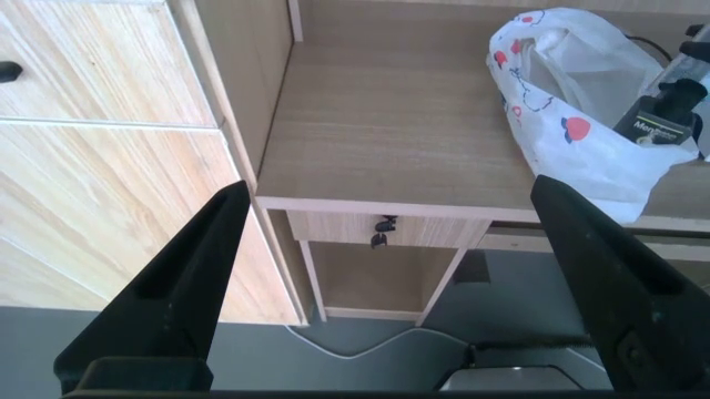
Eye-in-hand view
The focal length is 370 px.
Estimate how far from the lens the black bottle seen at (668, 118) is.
0.407 m.
